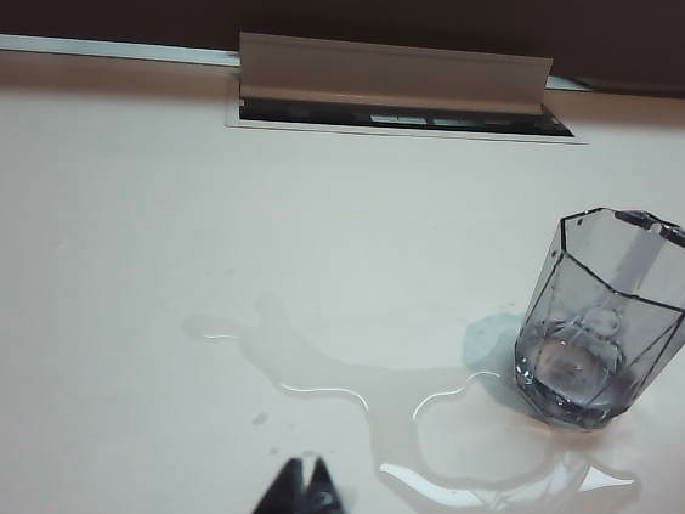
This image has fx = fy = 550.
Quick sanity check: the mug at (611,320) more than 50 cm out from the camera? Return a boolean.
False

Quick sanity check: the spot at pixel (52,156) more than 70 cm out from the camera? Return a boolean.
False

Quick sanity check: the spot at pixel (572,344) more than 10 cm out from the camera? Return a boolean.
True

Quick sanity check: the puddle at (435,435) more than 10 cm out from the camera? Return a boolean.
True

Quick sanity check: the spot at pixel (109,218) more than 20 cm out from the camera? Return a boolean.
True

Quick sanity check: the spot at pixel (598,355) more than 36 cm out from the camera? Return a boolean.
False

